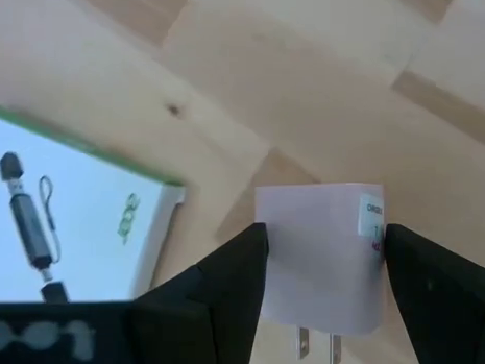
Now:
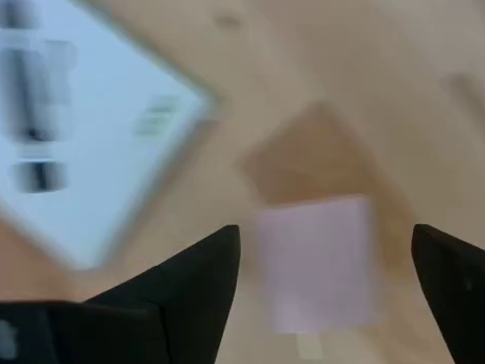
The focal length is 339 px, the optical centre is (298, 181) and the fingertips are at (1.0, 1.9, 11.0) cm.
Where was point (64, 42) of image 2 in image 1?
[42, 177]
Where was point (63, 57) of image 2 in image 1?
[43, 192]
